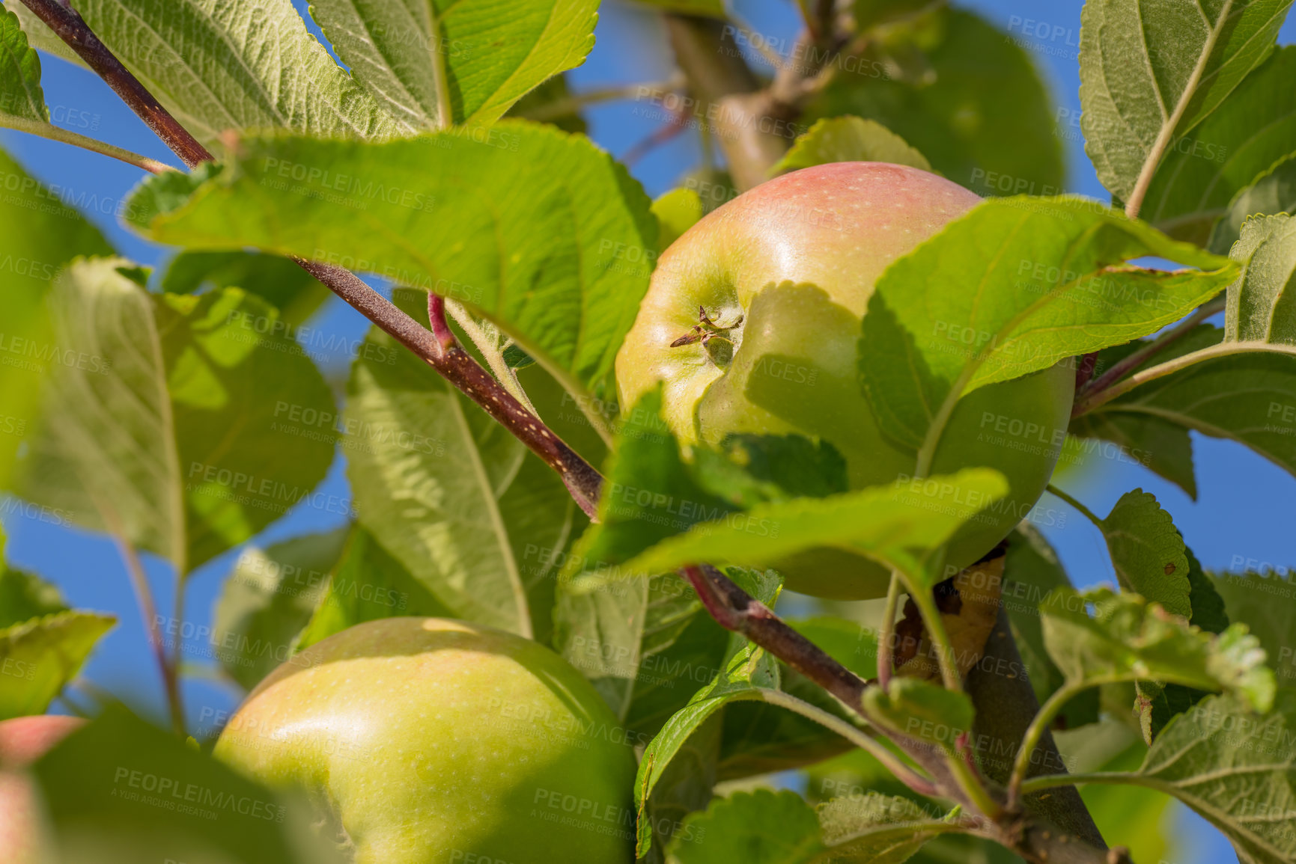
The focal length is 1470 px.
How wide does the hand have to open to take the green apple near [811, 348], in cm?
7.6 centimeters.

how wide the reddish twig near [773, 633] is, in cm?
0.5 centimeters.

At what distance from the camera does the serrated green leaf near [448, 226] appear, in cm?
21.0 centimeters.

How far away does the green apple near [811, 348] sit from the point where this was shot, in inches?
9.5 inches.

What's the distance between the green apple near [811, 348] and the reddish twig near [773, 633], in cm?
4.8 centimeters.

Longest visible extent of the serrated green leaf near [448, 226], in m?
0.073 meters.

